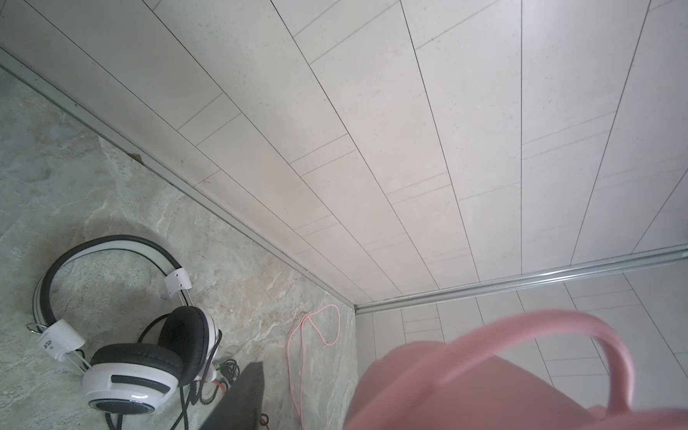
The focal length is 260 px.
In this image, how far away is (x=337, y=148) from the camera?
483 mm

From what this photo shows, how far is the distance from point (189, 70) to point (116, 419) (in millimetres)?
453

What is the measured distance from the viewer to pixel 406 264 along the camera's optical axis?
0.83 metres

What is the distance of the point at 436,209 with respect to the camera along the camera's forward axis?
0.62 metres

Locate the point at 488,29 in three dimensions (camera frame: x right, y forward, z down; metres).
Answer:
(0.178, 0.352, -0.216)

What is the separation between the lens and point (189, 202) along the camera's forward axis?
1.613 ft

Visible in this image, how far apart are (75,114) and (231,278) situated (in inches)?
14.02

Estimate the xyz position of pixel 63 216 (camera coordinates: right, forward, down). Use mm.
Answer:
(-373, 314, 1)

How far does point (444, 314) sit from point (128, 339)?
917mm

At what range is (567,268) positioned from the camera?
0.83 metres

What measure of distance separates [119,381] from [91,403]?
4.4 cm

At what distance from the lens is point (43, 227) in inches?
11.52

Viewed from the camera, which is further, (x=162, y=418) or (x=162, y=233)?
(x=162, y=233)

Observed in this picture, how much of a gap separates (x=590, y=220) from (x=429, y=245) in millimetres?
358

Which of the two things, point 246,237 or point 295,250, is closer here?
point 246,237

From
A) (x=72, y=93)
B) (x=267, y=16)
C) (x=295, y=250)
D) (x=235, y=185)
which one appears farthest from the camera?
(x=295, y=250)

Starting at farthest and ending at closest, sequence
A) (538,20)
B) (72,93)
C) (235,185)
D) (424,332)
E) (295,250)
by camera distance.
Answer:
(424,332) → (295,250) → (235,185) → (72,93) → (538,20)

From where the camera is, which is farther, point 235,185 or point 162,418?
point 235,185

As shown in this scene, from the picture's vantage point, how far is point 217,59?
1.175 ft

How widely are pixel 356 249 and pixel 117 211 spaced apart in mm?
553

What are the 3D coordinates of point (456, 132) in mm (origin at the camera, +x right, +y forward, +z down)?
(189, 468, -130)

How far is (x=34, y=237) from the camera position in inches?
11.13

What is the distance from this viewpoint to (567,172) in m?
0.54
